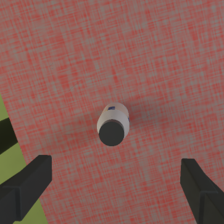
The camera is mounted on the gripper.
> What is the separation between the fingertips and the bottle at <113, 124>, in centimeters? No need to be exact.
12
